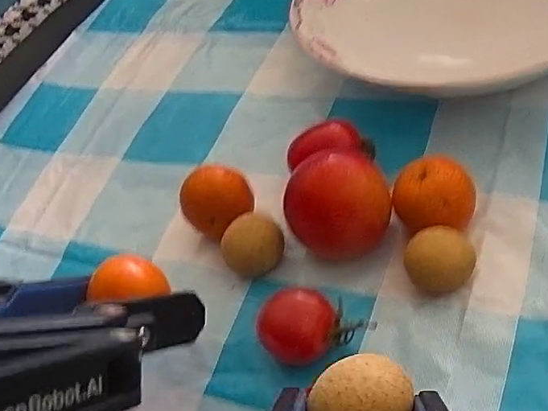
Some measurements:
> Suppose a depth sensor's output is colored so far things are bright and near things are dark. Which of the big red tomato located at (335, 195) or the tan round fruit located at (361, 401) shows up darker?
The tan round fruit.
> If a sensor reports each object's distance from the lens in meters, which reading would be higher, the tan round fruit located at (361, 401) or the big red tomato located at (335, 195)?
The big red tomato.
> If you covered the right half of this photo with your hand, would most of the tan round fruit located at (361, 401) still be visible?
No.
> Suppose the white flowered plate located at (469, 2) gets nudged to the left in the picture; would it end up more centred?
Yes.
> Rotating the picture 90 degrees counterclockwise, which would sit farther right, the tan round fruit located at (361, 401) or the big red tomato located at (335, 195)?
The tan round fruit.
